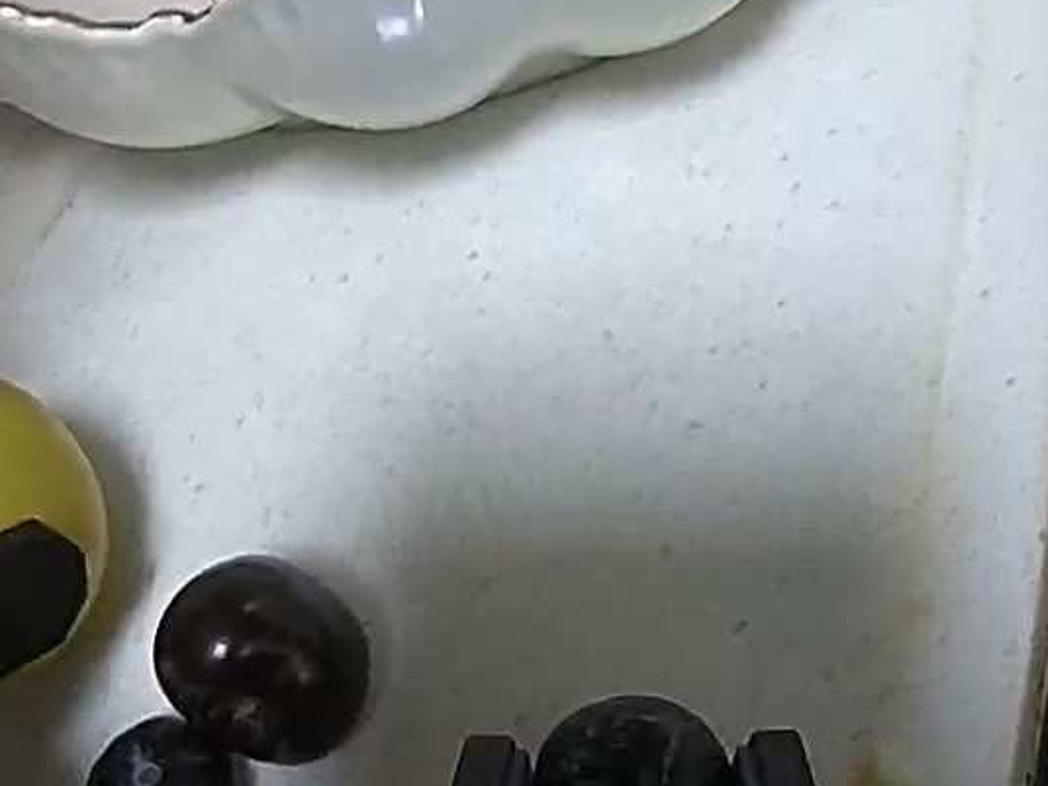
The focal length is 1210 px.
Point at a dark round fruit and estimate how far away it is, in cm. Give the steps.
Pixel: (257, 647)
Opposite edges: (164, 609), (361, 707)
Apparent size = √((361 - 164)² + (707 - 609)²) = 220 px
Physical size ≈ 2.9 cm
Depth = focal length × physical size / apparent size = 1210 × 2.9 / 220 = 15.9 cm
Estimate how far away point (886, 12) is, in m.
0.236
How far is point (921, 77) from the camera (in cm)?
22.3
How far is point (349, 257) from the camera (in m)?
0.218
